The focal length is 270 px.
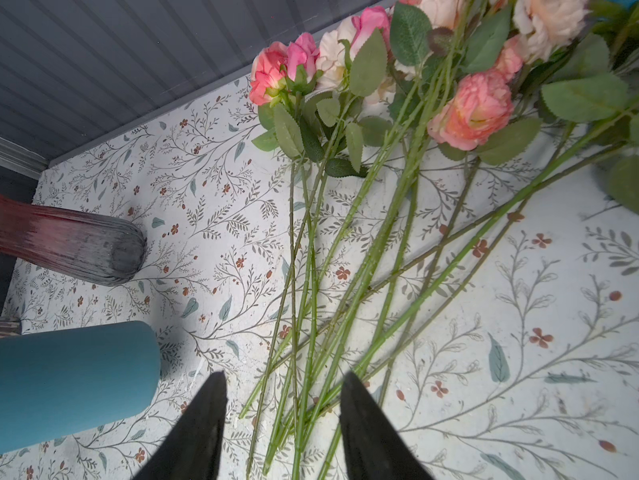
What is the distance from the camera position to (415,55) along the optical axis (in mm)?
262

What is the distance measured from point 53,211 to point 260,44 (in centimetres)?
38.8

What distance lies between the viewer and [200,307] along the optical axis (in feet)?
1.146

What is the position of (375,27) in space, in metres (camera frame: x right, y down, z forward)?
(0.052, -0.193, 0.268)

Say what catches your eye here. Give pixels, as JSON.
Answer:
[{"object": "pink ribbed glass vase", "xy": [29, 233]}]

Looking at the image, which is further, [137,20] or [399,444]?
[137,20]

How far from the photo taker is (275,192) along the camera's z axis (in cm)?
35.9

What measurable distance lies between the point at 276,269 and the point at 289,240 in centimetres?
3.7

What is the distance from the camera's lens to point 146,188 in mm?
447

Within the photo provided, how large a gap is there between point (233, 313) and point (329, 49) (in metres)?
0.331

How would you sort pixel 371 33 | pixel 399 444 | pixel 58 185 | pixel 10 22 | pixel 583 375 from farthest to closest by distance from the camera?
pixel 58 185 → pixel 10 22 → pixel 371 33 → pixel 583 375 → pixel 399 444

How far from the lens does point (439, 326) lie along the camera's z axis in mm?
265

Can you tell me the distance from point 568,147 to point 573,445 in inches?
8.79

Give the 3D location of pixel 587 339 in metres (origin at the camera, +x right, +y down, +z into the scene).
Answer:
(0.201, 0.070, 0.236)

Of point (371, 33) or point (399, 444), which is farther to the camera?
point (371, 33)

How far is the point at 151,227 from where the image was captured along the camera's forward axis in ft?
1.374

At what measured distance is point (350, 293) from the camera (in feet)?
0.964

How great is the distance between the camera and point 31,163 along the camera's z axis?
62.0 cm
